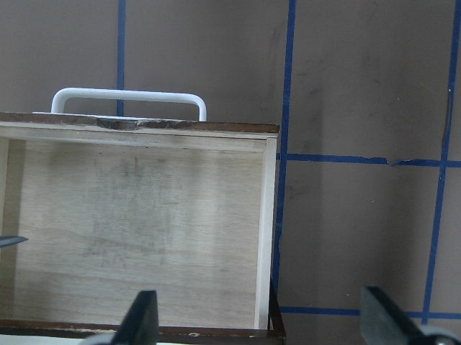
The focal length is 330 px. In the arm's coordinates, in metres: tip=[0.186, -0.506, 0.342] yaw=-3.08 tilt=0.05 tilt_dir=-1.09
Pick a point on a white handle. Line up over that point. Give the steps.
White handle: at (63, 95)
Going straight down, the gripper lands at: (247, 214)
Error right in the image ~ -0.193 m
Error up in the image ~ 0.134 m
Image right, in the arm's axes = (cos(yaw), sin(yaw)) = (cos(-3.08), sin(-3.08)) = (-0.998, -0.062)
Image up, in the arm's axes = (-sin(yaw), cos(yaw)) = (0.062, -0.998)
Move = error right * image right + error up * image up = -0.193 * (-0.998, -0.062) + 0.134 * (0.062, -0.998) = (0.201, -0.122) m
New position = tip + move = (0.186, -0.506) + (0.201, -0.122) = (0.387, -0.628) m
Distance to move = sqrt(0.201**2 + (-0.122)**2) = 0.235 m
Lined up to begin with (within 0.02 m)? 0.235 >= 0.02, so no
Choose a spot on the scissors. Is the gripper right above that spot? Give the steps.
Scissors: at (7, 241)
Going straight down, the gripper lands at: (247, 214)
Error right in the image ~ -0.267 m
Error up in the image ~ -0.025 m
Image right, in the arm's axes = (cos(yaw), sin(yaw)) = (cos(-3.08), sin(-3.08)) = (-0.998, -0.062)
Image up, in the arm's axes = (-sin(yaw), cos(yaw)) = (0.062, -0.998)
Move = error right * image right + error up * image up = -0.267 * (-0.998, -0.062) + (-0.025) * (0.062, -0.998) = (0.265, 0.042) m
New position = tip + move = (0.186, -0.506) + (0.265, 0.042) = (0.451, -0.464) m
Distance to move = sqrt(0.265**2 + 0.042**2) = 0.268 m
Lined up (within 0.02 m)? 0.268 >= 0.02, so no
